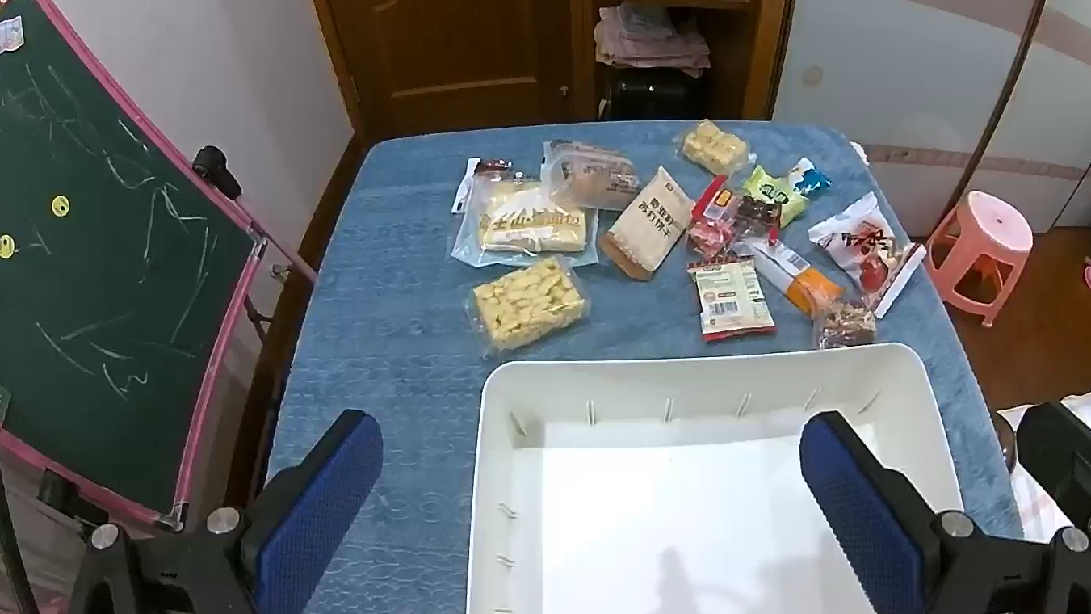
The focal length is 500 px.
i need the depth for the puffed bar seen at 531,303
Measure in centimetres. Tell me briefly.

The depth of the puffed bar seen at 531,303 is 42.6 cm.

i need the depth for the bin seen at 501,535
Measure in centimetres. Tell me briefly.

The depth of the bin seen at 501,535 is 30.3 cm.

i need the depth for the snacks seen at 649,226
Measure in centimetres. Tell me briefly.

The depth of the snacks seen at 649,226 is 48.2 cm.

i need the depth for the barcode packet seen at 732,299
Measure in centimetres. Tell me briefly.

The depth of the barcode packet seen at 732,299 is 43.7 cm.

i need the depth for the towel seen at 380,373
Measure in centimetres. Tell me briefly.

The depth of the towel seen at 380,373 is 41.3 cm.

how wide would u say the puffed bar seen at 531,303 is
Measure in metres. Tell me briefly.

The span of the puffed bar seen at 531,303 from edge to edge is 0.065 m.

